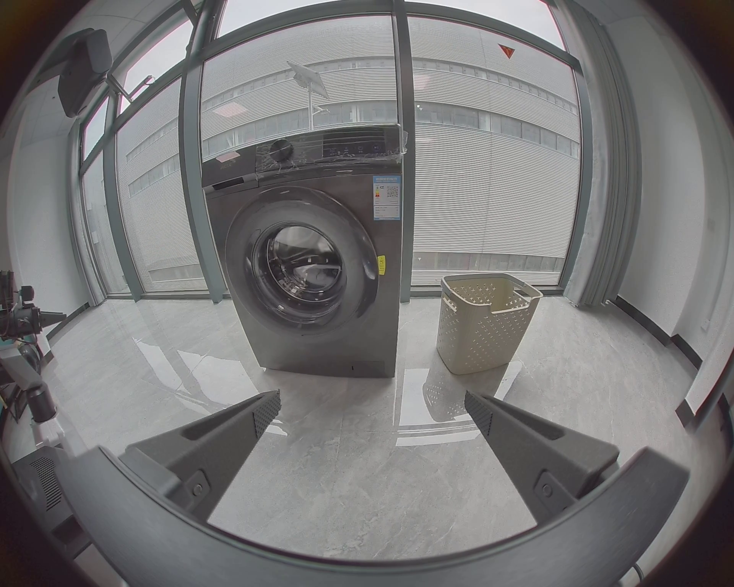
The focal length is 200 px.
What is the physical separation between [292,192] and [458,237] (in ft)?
3.668

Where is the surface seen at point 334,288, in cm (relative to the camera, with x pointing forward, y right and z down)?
(62.7, -10.7, -1.3)

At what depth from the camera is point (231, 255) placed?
0.560 meters

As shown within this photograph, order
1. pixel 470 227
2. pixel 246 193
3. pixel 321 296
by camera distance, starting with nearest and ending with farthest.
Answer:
pixel 246 193 < pixel 321 296 < pixel 470 227

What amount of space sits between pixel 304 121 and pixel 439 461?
5.714 feet

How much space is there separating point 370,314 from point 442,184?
38.34 inches

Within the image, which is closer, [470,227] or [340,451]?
[340,451]

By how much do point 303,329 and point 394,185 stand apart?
21.29 inches

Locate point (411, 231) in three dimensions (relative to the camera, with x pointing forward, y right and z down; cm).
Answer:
(111.1, 25.0, -35.8)

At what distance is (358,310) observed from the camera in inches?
24.51

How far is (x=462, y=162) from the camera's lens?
101.0cm

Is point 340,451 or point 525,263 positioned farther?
point 525,263

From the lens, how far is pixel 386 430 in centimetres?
57.3

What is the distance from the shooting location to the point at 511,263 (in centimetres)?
131.4

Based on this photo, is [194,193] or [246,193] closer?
[246,193]

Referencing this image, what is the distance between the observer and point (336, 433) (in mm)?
568

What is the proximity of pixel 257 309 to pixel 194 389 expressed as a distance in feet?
1.792

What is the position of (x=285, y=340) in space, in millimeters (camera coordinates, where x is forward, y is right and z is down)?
(709, -311, 182)

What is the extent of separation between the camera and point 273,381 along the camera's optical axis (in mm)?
755

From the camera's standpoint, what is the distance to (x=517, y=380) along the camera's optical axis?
684 mm

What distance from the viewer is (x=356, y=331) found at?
65.9 centimetres

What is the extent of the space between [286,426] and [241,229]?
663 millimetres

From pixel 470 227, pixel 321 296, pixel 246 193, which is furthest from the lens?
pixel 470 227
